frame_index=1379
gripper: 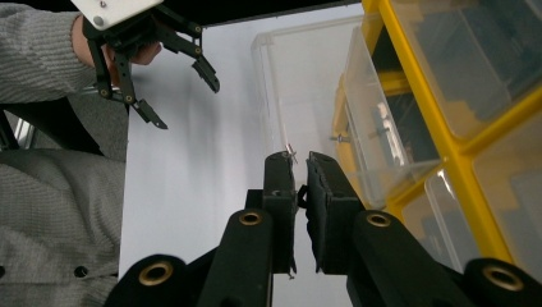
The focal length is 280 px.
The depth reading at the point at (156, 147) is 40cm.
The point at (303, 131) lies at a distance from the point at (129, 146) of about 25cm.
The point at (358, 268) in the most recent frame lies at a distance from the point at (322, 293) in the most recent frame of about 27cm.
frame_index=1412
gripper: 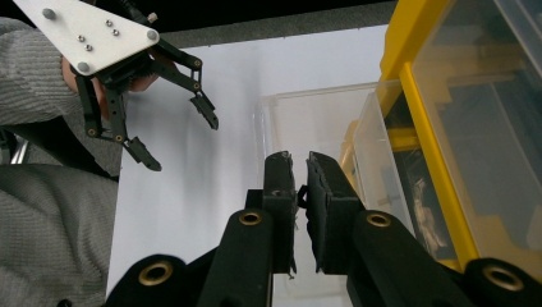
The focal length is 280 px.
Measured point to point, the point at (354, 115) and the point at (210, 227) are 23cm apart.
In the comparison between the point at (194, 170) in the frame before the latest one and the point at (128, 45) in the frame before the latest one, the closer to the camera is the point at (128, 45) in the frame before the latest one.
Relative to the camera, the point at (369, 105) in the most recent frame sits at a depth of 19cm.
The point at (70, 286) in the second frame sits 37cm from the camera.
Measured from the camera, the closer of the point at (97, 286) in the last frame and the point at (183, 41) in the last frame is the point at (97, 286) in the last frame.
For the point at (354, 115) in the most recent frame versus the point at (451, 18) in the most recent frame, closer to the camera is the point at (451, 18) in the most recent frame.
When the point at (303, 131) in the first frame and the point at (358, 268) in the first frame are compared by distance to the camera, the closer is the point at (358, 268) in the first frame.
